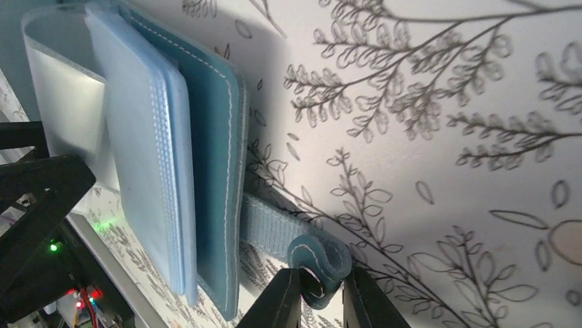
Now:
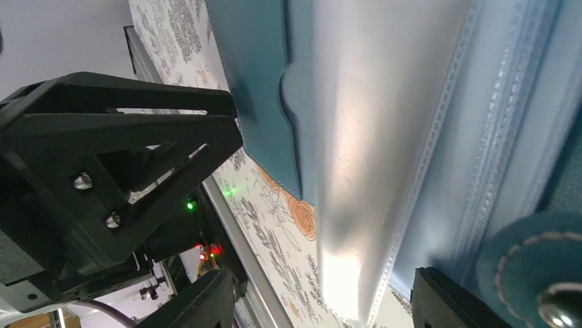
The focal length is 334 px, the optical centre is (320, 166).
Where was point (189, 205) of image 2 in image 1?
[53, 247]
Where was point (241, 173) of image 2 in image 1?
[103, 197]
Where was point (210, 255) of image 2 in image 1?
[88, 300]
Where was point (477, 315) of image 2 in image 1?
on the gripper
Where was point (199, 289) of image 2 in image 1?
on the gripper
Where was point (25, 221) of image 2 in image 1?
out of view
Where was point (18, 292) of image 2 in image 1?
out of view
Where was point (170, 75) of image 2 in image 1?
[8, 102]
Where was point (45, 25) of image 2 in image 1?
out of view
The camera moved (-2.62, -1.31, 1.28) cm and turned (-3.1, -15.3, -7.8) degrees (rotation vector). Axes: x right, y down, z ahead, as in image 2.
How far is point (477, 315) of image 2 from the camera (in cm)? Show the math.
Same point in image 1: it moves with the camera, so can't triangulate
Estimated depth ~ 6.3 cm
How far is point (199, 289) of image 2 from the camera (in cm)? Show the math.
Same point in image 1: it moves with the camera, so can't triangulate
Estimated depth ~ 7.8 cm
